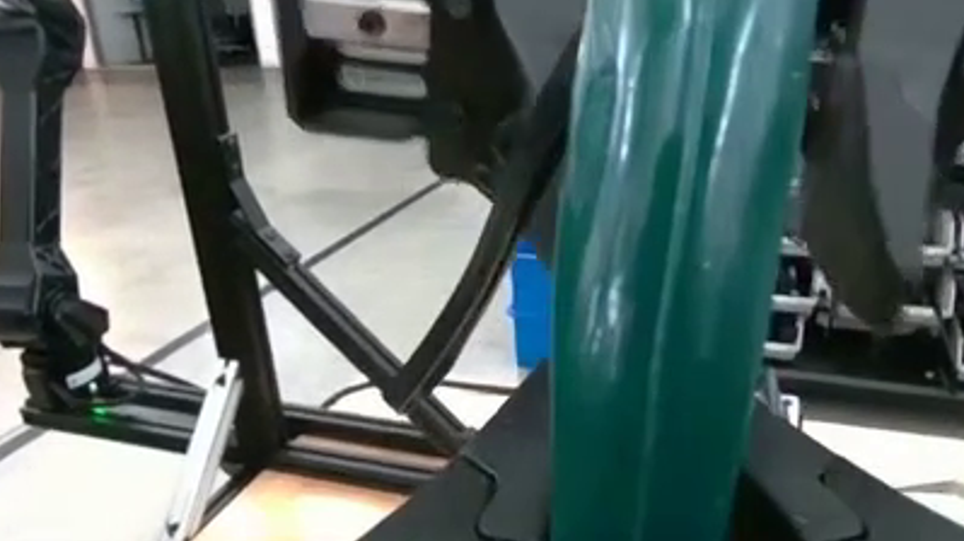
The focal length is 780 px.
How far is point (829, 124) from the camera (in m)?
0.130
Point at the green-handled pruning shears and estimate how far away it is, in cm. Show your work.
Pixel: (694, 179)
Endpoints: (558, 232), (776, 261)
Size in pixels = √((776 - 558)² + (261 - 232)²) = 220 px
True size ≈ 1.8 cm
Depth = focal length × true size / size in pixels = 780 × 1.8 / 220 = 6.4 cm
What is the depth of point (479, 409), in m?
0.754
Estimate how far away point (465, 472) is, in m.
0.072
